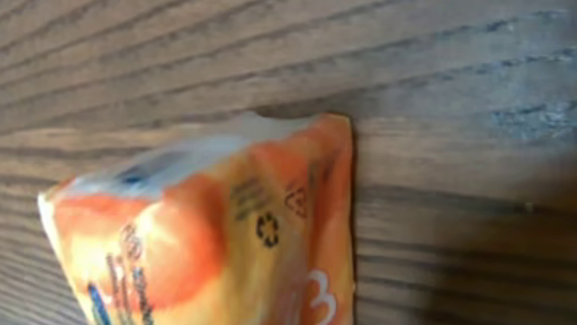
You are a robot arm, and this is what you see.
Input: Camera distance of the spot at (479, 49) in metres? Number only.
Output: 0.085
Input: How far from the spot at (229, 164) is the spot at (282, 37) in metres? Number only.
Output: 0.038
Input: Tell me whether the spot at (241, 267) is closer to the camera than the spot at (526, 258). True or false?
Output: true
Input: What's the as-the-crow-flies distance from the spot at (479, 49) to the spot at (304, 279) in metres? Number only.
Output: 0.046
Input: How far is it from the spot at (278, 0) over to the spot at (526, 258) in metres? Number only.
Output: 0.062
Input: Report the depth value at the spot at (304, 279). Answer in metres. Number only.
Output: 0.089
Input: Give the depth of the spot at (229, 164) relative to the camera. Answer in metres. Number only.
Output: 0.072
